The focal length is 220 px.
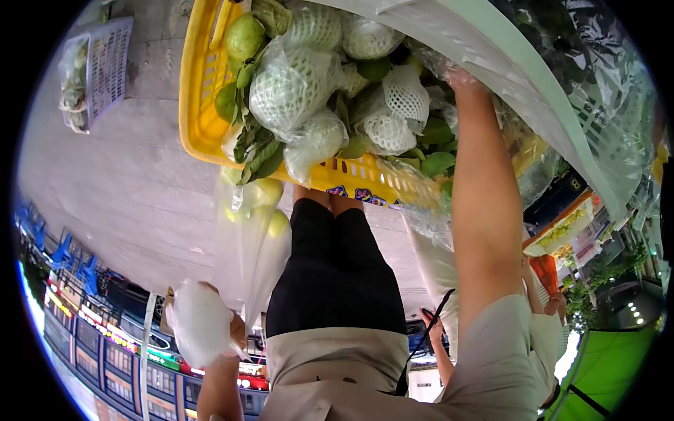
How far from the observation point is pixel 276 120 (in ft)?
0.73

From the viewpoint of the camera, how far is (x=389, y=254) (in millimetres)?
1658

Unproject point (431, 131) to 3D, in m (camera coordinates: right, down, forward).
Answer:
(0.175, -0.165, 0.399)

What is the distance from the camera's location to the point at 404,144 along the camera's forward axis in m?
0.34

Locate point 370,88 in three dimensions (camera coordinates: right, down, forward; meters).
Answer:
(0.043, -0.218, 0.339)

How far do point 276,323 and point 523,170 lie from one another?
0.63 meters

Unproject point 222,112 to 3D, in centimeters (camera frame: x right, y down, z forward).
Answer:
(-20.4, -16.3, 28.7)

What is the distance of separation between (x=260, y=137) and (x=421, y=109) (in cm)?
25.7

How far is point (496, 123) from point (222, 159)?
427 millimetres

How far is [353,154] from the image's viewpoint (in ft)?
1.21

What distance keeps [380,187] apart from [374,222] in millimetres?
1013

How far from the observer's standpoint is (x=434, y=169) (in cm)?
42.6

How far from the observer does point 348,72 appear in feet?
0.99

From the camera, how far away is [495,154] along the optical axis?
0.24 meters

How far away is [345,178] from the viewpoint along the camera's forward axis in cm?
37.1

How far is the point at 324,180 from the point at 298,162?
0.207ft

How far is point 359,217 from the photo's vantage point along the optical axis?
2.210 feet

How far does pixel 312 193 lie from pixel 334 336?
38.8cm
